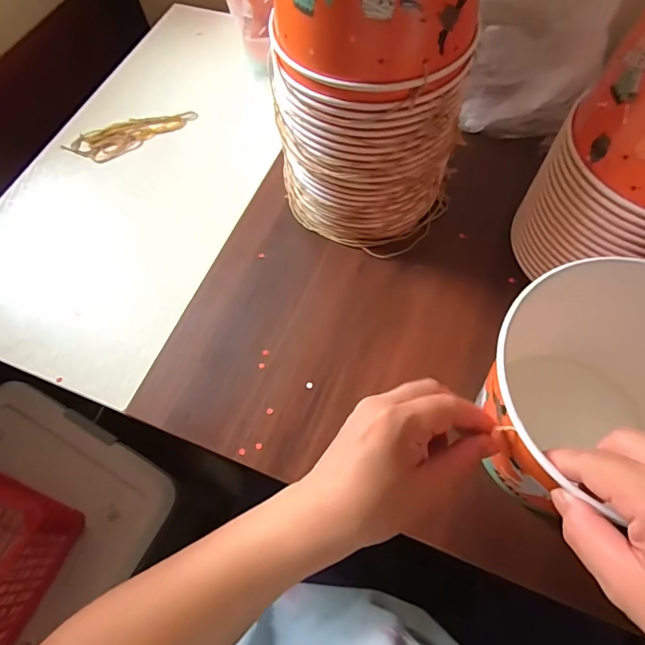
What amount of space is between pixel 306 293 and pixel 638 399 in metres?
0.294

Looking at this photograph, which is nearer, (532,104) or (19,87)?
(532,104)

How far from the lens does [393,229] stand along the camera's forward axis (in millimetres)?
457

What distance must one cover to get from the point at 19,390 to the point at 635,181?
3.327ft

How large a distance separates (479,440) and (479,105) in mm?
394

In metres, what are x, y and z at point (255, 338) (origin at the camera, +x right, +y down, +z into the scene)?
(-0.064, 0.015, 0.427)

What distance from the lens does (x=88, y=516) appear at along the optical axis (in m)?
0.754

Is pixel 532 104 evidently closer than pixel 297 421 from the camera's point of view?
No

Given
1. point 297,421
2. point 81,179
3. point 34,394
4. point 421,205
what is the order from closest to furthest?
point 297,421, point 421,205, point 81,179, point 34,394

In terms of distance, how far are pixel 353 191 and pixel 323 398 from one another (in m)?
0.190

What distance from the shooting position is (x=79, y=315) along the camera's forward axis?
437 mm

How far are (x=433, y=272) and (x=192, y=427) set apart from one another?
10.65 inches

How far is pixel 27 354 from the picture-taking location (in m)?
0.430

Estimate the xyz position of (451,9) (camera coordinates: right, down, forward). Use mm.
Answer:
(85, -206, 293)

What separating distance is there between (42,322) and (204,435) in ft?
0.708

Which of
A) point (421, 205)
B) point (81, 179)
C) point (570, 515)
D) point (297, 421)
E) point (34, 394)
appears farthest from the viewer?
point (34, 394)

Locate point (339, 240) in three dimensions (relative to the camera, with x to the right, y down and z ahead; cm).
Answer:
(1.9, -8.7, 47.5)

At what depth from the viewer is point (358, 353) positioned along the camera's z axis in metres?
0.411

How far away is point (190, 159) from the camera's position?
0.577 m

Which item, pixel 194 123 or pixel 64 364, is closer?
pixel 64 364

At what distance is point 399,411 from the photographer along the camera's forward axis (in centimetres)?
24.9

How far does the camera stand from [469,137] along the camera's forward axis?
0.526 meters

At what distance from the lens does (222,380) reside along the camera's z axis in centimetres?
40.7
